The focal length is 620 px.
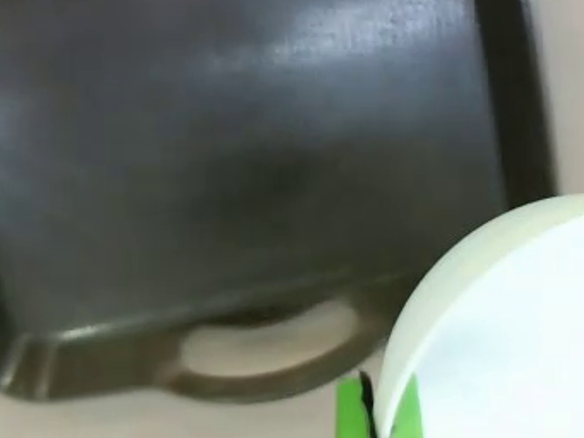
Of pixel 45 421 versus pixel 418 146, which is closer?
pixel 418 146

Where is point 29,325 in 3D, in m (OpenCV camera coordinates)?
(-0.131, 0.054, 0.289)

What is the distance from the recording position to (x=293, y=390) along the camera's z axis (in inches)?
10.43

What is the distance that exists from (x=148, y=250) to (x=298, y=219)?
0.070 metres

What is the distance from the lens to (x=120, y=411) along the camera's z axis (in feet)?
1.011

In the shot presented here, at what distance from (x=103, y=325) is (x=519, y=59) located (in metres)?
0.228

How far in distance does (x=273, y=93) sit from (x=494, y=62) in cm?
9.9

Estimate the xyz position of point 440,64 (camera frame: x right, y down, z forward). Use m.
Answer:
(0.065, -0.068, 0.261)

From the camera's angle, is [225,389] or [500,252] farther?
[225,389]

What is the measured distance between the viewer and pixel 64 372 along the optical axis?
283mm

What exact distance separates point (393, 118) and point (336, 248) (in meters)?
0.065

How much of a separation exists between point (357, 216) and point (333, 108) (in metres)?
0.051

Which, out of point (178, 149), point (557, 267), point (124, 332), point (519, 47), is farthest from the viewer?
point (124, 332)

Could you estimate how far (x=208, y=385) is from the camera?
0.893 feet

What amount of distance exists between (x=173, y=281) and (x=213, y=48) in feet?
0.352

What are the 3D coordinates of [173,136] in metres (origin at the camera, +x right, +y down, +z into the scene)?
(-0.051, -0.035, 0.265)

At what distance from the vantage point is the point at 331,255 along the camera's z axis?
28.6cm

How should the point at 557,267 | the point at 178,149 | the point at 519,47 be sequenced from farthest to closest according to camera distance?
the point at 178,149
the point at 519,47
the point at 557,267

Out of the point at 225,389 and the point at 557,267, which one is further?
the point at 225,389

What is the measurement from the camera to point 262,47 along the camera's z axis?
255mm

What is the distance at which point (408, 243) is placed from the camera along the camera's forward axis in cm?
28.6

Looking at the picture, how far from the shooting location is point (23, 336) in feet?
0.949

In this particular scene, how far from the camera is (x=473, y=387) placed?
0.158 metres
